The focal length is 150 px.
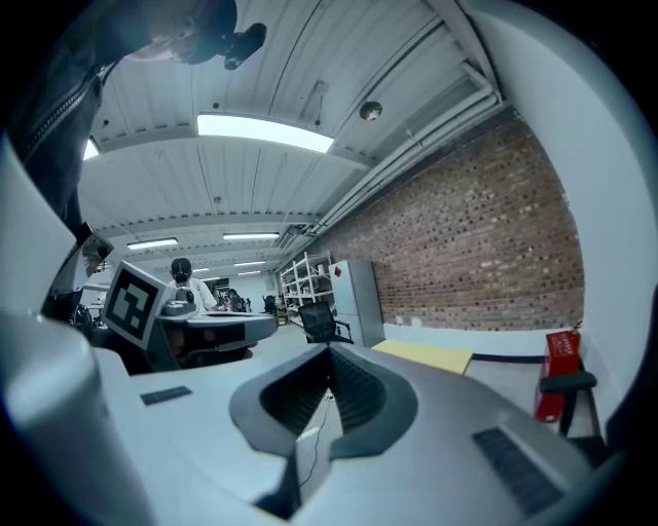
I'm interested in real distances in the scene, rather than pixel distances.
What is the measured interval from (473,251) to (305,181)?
2.45m

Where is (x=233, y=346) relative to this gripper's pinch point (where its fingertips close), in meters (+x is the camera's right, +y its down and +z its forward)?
(-0.094, 0.033, 0.030)

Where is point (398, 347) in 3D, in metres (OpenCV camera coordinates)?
(0.434, 0.534, 0.886)

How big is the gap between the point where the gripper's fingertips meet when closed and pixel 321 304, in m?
2.22

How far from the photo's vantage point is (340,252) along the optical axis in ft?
11.06

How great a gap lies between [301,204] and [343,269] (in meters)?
1.68

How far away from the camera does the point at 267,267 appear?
516.5 centimetres

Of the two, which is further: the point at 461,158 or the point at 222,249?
the point at 222,249

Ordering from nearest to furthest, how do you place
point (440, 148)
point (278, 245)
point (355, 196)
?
point (440, 148) → point (355, 196) → point (278, 245)

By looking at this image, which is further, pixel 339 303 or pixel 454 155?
pixel 339 303

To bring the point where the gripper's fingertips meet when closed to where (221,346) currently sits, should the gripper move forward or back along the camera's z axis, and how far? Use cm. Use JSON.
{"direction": "forward", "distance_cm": 2.0}

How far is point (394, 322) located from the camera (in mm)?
2322

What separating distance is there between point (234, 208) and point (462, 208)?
3.47m

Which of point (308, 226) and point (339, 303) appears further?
point (308, 226)

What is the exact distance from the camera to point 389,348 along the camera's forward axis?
90.5 centimetres

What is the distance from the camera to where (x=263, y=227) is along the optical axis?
3.68 meters

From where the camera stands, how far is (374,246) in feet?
8.36

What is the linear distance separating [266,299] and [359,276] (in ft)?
12.52

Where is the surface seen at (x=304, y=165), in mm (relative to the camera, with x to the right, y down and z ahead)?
(-367, -1407, 1987)

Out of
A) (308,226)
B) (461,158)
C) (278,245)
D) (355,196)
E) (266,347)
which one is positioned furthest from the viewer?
(278,245)

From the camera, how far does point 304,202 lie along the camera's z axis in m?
3.01

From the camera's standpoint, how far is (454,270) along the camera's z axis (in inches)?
59.90

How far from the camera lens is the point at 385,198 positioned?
2255mm

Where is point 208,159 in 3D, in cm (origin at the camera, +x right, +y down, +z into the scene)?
(-148.2, -127.2, 138.3)

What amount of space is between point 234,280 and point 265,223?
3.01 meters

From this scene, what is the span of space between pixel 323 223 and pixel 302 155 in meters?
1.54

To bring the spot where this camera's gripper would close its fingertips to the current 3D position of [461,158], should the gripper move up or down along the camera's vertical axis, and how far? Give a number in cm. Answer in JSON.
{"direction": "up", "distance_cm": 124.7}
